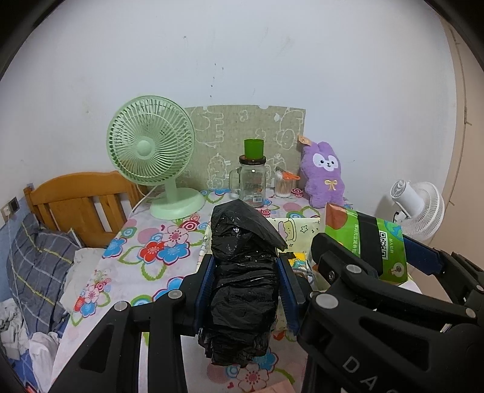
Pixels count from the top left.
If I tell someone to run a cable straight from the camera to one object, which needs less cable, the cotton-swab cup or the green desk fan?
the green desk fan
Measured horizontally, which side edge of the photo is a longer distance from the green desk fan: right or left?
right
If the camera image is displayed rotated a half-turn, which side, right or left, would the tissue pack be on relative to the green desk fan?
left
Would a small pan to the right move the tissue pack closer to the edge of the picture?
no
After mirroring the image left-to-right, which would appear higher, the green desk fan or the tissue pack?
the green desk fan
